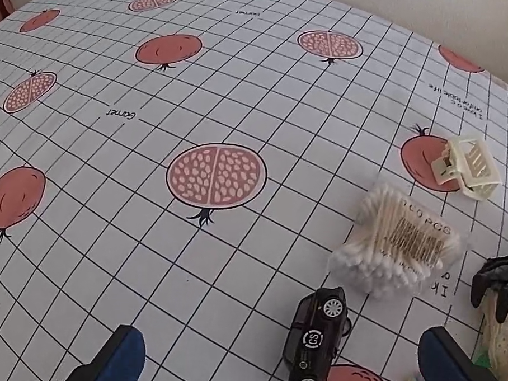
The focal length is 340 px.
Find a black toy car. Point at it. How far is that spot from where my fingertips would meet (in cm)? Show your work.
Where the fingertips would meet: pixel (279, 323), depth ~ 13.1 cm
Black toy car: pixel (319, 324), depth ~ 17.2 cm
Forward = object depth - fingertip depth = 17.2 - 13.1 = 4.1 cm
Right of the fingertips ~ 2.1 cm
Down from the fingertips ~ 1.2 cm
Distance = sqrt(forward**2 + right**2 + down**2) = sqrt(4.1**2 + 2.1**2 + 1.2**2) = 4.8 cm
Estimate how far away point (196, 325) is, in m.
0.195
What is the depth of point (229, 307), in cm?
20.1
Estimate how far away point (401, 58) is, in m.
0.338
